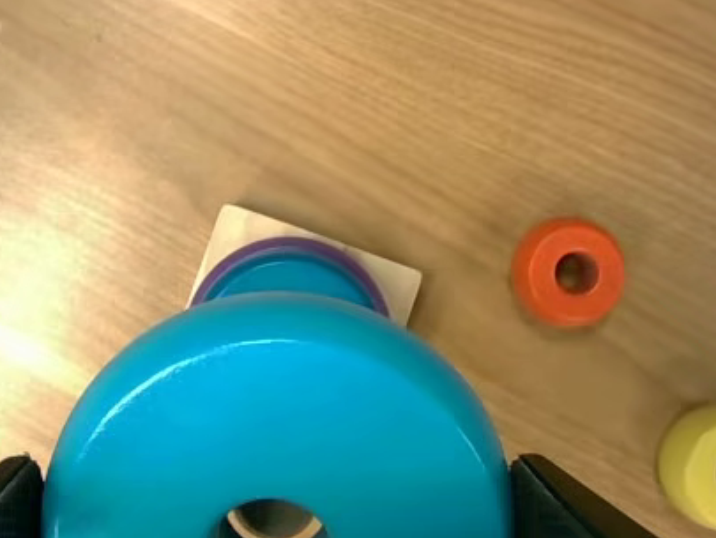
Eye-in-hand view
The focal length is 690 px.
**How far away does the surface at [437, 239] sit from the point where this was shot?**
Approximately 29.4 cm

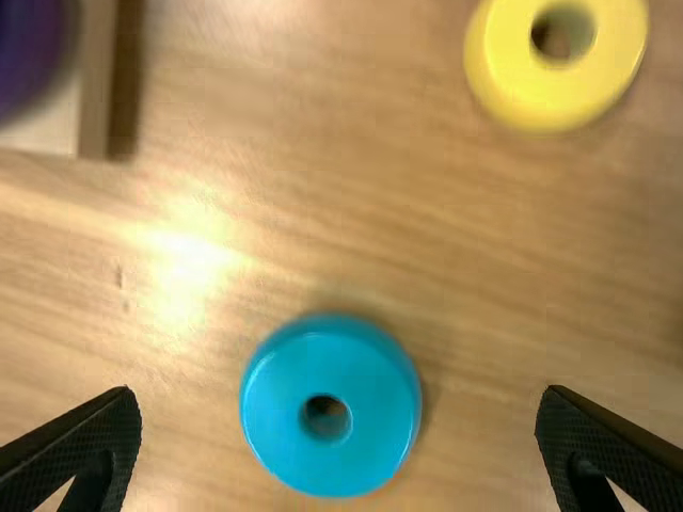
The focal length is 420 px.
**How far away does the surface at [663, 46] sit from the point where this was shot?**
Approximately 12.7 cm

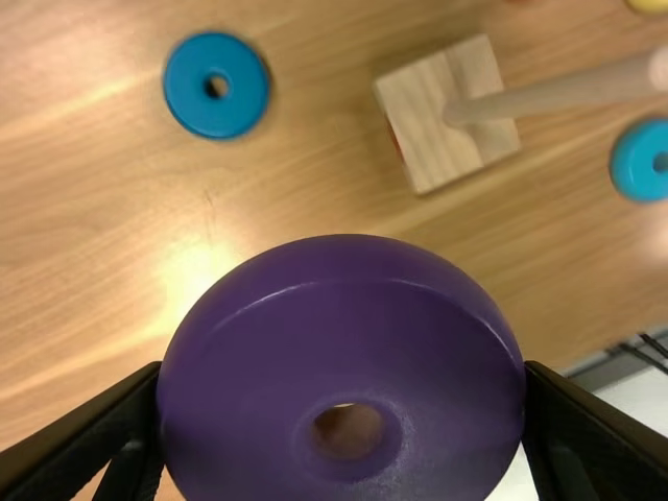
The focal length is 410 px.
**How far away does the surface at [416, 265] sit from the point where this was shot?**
Approximately 7.3 cm

